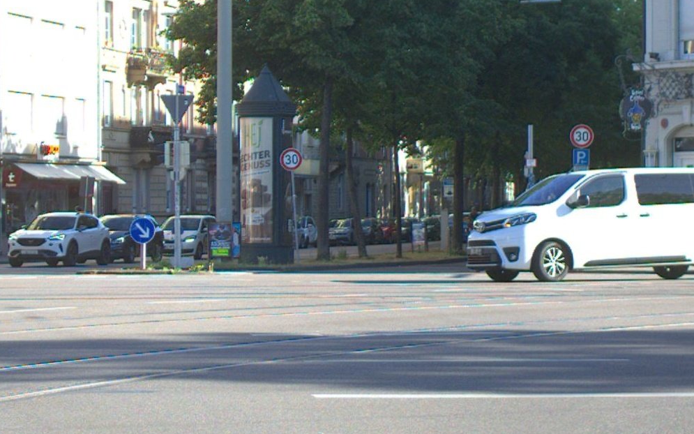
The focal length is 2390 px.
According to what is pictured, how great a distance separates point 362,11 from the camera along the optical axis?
220 ft

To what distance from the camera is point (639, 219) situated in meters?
39.9

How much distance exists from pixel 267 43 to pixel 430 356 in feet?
162

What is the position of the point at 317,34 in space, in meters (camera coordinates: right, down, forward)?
(-0.85, -5.12, 67.55)

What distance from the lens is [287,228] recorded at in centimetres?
6506

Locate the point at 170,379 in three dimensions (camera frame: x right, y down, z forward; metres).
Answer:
(-1.36, 1.24, 18.33)

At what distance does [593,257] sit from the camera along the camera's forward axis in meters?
39.7

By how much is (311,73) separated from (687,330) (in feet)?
152

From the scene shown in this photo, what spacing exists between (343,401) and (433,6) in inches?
2089

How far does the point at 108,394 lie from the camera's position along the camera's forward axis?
55.4 ft

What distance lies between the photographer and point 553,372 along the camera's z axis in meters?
19.4

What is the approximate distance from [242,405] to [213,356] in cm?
427

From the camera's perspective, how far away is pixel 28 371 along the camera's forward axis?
18.8 m

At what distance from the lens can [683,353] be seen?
21737 mm

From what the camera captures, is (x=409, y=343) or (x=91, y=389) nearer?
(x=91, y=389)

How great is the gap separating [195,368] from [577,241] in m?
20.8

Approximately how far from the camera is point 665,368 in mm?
19995

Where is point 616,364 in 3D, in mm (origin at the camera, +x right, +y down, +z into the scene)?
(2242, 1223, 20059)

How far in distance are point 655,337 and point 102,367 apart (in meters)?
6.49
